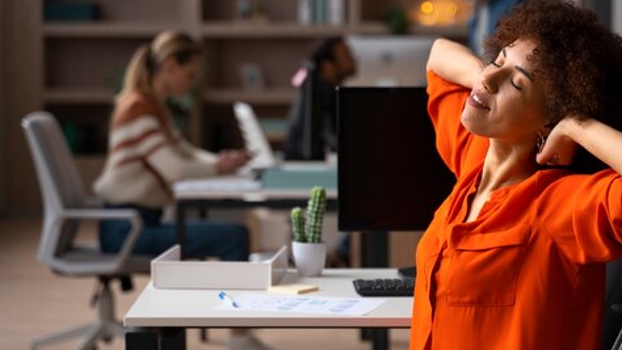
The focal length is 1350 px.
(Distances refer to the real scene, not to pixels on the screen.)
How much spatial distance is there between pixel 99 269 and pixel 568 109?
2.70 meters

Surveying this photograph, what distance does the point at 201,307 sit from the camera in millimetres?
2596

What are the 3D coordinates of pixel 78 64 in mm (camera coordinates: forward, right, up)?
(9575, -1645, 779)

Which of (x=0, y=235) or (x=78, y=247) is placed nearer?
(x=78, y=247)

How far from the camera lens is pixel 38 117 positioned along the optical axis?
4.68 m

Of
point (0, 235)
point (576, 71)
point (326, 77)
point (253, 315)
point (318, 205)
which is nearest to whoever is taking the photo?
point (576, 71)

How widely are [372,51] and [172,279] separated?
3736 millimetres

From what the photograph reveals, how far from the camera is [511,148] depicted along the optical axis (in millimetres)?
2227

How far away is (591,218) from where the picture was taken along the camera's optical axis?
204 centimetres

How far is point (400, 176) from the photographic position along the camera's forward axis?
10.1 feet

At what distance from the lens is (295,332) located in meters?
5.27

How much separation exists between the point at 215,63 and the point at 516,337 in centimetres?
762

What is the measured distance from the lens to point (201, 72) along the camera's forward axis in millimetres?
9216

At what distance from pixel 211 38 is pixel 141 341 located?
7.21m

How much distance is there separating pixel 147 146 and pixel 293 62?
4.77m

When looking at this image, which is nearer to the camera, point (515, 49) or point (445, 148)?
point (515, 49)

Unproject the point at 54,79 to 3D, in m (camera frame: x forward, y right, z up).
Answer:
(9.58, -1.81, 0.68)

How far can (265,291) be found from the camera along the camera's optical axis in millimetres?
2793

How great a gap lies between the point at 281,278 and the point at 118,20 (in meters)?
6.91

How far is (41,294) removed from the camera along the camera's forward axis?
6214 millimetres

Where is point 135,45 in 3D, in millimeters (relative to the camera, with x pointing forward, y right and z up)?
(9564, -1237, 918)

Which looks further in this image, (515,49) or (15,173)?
(15,173)

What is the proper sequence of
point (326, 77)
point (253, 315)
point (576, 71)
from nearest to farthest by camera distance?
point (576, 71)
point (253, 315)
point (326, 77)
